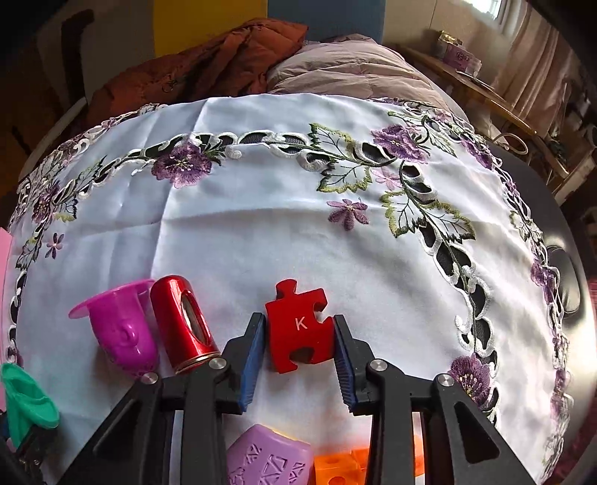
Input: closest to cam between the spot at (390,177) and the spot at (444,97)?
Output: The spot at (390,177) is closer to the camera.
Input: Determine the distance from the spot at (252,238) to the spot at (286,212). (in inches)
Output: It's about 1.1 in.
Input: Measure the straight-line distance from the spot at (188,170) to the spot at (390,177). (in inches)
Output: Roughly 6.7 in in a straight line.
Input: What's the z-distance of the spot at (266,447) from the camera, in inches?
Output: The depth is 2.9 in.
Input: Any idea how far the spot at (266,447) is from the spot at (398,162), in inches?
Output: About 9.0 in apart.
